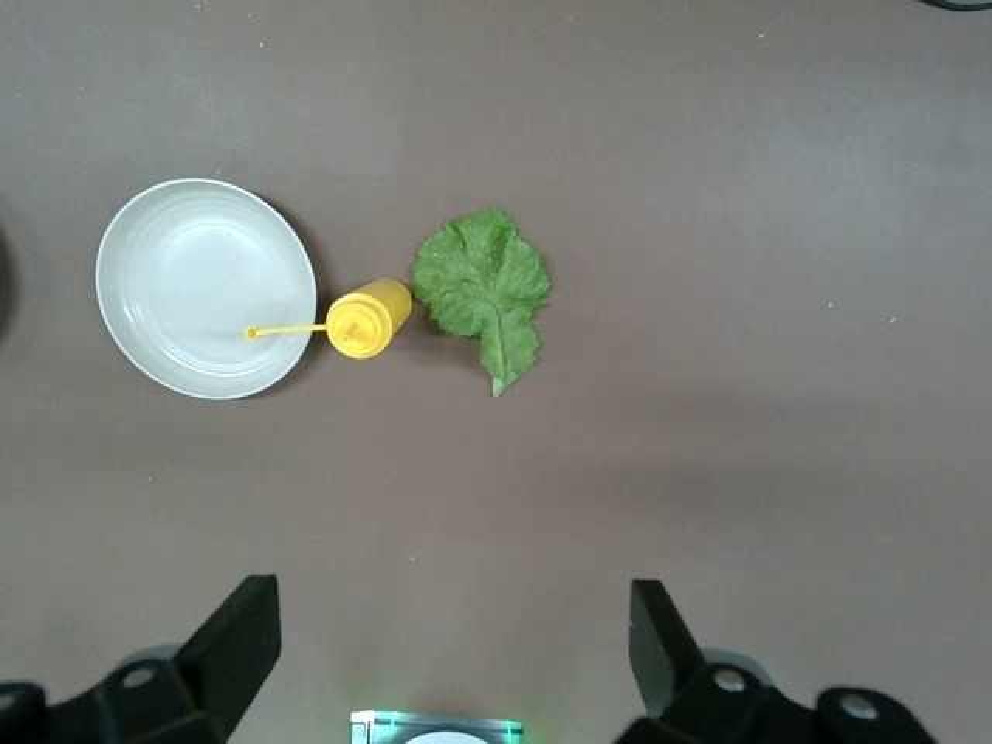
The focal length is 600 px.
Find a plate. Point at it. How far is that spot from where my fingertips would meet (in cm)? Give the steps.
Where the fingertips would meet: pixel (460, 592), depth ≈ 16.4 cm
Plate: pixel (202, 262), depth ≈ 55.0 cm
Ahead = object depth - fingertip depth = 55.0 - 16.4 = 38.6 cm
Right of the fingertips ≈ -26.3 cm
Down from the fingertips ≈ -16.3 cm
Total distance = sqrt(ahead^2 + right^2 + down^2) = sqrt(38.6^2 + (-26.3)^2 + (-16.3)^2) = 49.5 cm
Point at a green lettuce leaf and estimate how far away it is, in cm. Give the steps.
Location: (481, 279)
Opposite edges: (440, 229), (536, 349)
Span in pixels = sqrt((536 - 440)^2 + (349 - 229)^2) = 154 px
Actual span ≈ 14.2 cm
Distance from the camera = focal length * actual span / span in pixels = 600 * 14.2 / 154 = 55.3 cm
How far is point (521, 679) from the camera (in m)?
0.67
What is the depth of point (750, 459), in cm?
61.1
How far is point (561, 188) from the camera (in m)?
0.55
